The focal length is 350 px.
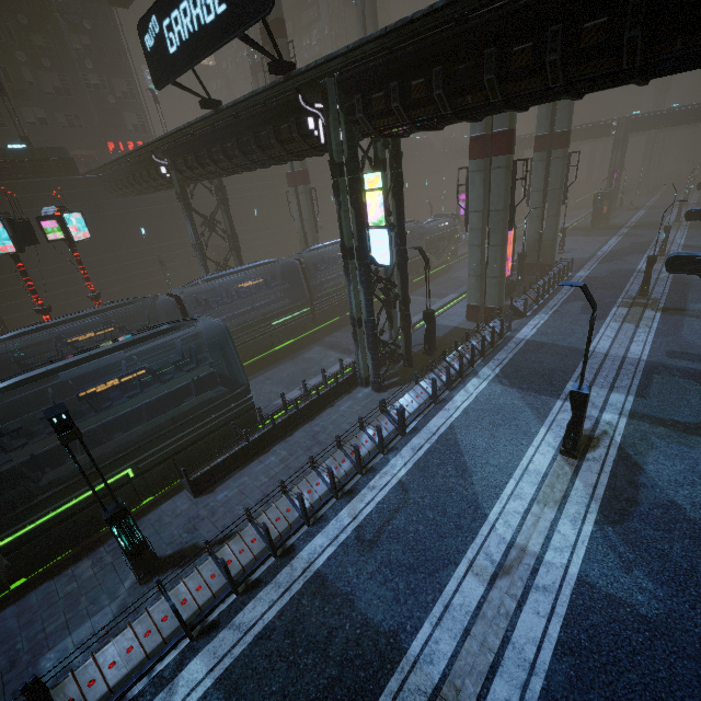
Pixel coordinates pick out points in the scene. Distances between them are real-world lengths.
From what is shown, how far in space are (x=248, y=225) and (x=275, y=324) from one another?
2175cm

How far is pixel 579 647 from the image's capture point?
22.9ft

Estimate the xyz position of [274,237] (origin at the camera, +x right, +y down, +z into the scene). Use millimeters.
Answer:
(-8979, -13372, 41344)

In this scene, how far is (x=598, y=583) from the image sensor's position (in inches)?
314

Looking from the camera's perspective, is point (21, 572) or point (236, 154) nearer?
point (21, 572)

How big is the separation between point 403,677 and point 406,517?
365cm

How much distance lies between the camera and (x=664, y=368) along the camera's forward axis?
15.1 meters

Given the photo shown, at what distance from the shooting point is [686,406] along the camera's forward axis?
1282cm

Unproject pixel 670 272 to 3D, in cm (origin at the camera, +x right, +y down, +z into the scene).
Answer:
(1223, -299, 1338)

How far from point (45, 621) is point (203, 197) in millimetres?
34436

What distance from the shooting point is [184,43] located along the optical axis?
1137 centimetres

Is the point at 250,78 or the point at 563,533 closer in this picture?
the point at 563,533

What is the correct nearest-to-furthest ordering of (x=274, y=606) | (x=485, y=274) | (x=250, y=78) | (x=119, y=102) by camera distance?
(x=274, y=606)
(x=485, y=274)
(x=119, y=102)
(x=250, y=78)

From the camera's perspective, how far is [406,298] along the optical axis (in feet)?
53.4

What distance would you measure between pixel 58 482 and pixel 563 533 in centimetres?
1502

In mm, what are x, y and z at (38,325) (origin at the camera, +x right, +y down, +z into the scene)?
(-13128, -1038, 14766)

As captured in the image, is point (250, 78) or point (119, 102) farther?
point (250, 78)

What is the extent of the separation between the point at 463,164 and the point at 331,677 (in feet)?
263

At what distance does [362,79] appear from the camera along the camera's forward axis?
10156 millimetres

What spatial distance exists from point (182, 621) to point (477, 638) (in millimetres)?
6336

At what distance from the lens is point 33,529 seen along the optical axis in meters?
9.61

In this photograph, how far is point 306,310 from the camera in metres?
24.0

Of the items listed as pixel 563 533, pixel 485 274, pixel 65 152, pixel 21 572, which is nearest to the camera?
pixel 563 533
